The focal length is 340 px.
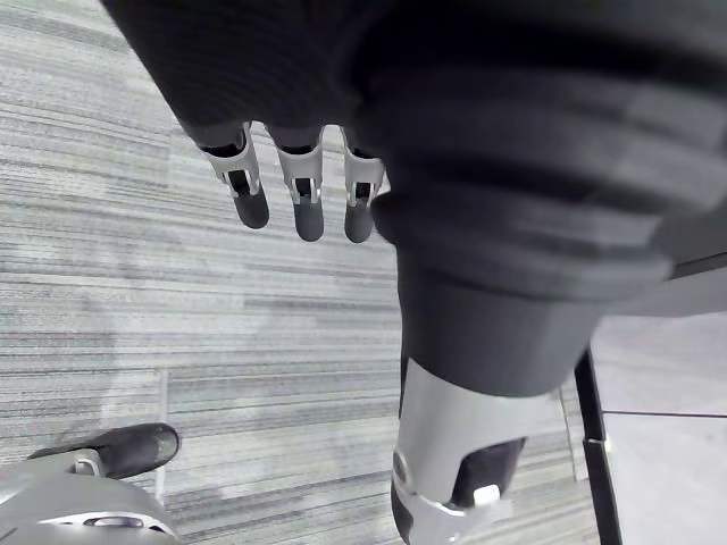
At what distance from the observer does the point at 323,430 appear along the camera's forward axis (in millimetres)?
606

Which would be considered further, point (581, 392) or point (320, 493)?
point (581, 392)

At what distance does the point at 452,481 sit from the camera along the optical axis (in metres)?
0.076

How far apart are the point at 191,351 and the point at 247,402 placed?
0.121 m

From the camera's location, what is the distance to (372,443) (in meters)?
0.640

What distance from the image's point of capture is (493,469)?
7.3cm

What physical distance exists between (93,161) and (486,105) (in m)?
0.696

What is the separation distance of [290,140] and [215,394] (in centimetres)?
52.1

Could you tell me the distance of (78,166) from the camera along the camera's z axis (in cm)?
53.3

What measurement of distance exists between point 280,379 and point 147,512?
14.25 inches

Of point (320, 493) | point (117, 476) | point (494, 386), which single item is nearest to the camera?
point (494, 386)

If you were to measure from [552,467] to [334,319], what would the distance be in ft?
2.198

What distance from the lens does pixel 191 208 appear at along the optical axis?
0.589 metres

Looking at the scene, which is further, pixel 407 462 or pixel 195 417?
pixel 195 417

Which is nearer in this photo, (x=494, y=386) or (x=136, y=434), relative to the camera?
(x=494, y=386)

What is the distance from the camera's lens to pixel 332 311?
65.7 cm

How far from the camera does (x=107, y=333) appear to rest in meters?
0.506

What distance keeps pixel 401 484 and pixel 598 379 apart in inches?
43.85

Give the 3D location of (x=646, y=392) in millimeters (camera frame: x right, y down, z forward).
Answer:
(686, 277, 857)

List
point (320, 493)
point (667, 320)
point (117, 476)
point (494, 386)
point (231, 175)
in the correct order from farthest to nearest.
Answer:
point (667, 320) > point (320, 493) > point (117, 476) > point (231, 175) > point (494, 386)

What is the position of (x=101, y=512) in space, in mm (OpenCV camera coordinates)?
(-170, 145, 213)

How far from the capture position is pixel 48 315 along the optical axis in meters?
0.483

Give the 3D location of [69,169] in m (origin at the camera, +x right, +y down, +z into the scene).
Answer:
(-0.465, -0.172, 0.527)
